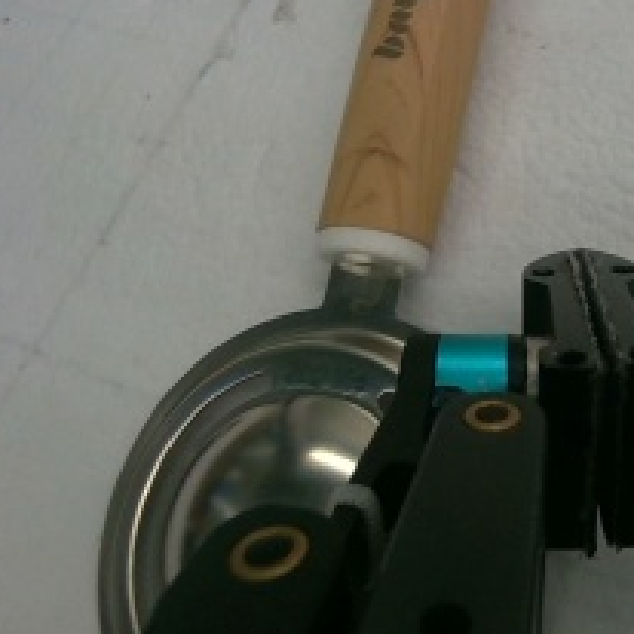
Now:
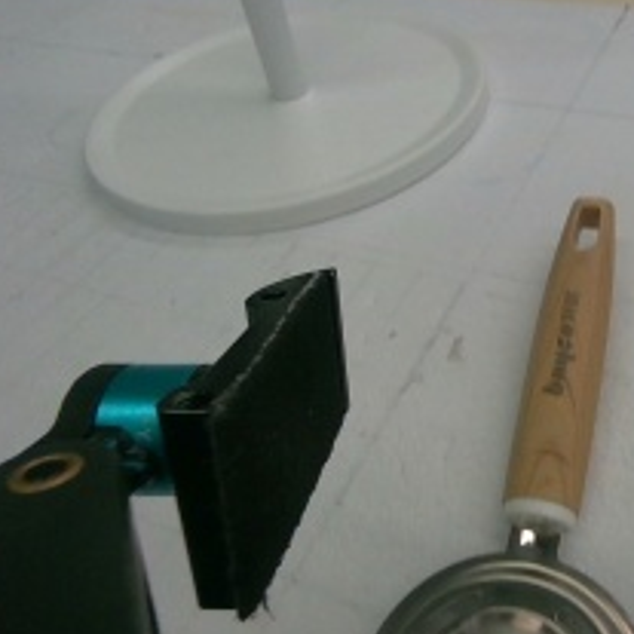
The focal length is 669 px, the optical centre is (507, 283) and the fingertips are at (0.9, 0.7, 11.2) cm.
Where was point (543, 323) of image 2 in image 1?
out of view
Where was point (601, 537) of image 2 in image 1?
[478, 281]
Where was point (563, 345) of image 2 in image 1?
out of view
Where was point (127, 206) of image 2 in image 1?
out of view
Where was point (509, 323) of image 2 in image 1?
out of view
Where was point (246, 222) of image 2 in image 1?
out of view
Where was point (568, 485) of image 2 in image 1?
[404, 202]
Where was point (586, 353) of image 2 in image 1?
out of view
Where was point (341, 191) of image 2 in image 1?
out of view
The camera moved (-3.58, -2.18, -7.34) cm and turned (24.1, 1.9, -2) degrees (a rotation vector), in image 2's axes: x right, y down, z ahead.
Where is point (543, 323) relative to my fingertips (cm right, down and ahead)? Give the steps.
Match in image 1: out of view, so can't triangulate
Depth by eye ≈ 21.4 cm
Right of the camera = (x - centre x) · depth / focal length = (543 - 507) · 21.4 / 669 = 1.2 cm
Down from the camera = (y - centre y) · depth / focal length = (323 - 283) · 21.4 / 669 = 1.3 cm
Offset = (right, down, depth) - fingertips = (1.2, 1.3, 21.4) - (0.9, 0.7, 11.2) = (0.3, 0.6, 10.2) cm
If I closed now, would that point be between the fingertips? no
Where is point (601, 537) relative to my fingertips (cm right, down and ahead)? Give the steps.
Match in image 1: (478, 281)
Lens distortion: small
Without the rotation = (478, 281) rotated by (-24.1, -1.9, 2) degrees = (446, 579)
Disparity in x = 446 - 601 = -155 px
Pixels from centre = 446 - 507 = -61 px
Depth = (focal length · move right - pixels from centre · move ahead) / disparity = (669 · (-3.58) - (-61) · (-7.34)) / (-155) = (-2395.02 - 447.74) / (-155) = -2842.76 / (-155) = 18.3 cm
Right of the camera = (x - centre x) · depth / focal length = (601 - 507) · 18.3 / 669 = 2.6 cm
Down from the camera = (y - centre y) · depth / focal length = (537 - 283) · 18.3 / 669 = 6.9 cm
Offset = (right, down, depth) - fingertips = (2.6, 6.9, 18.3) - (0.9, 0.7, 11.2) = (1.7, 6.2, 7.1) cm
If I closed now, would that point be between the fingertips? no
